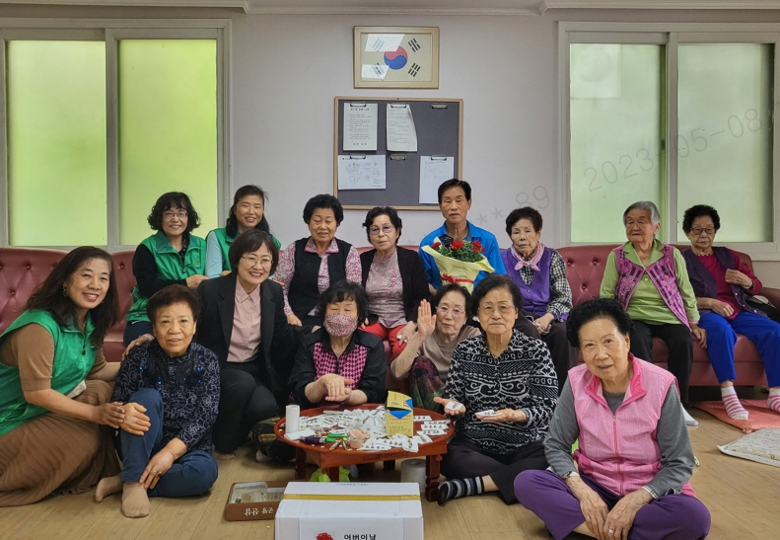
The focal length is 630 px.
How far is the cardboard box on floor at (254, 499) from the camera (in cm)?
219.5
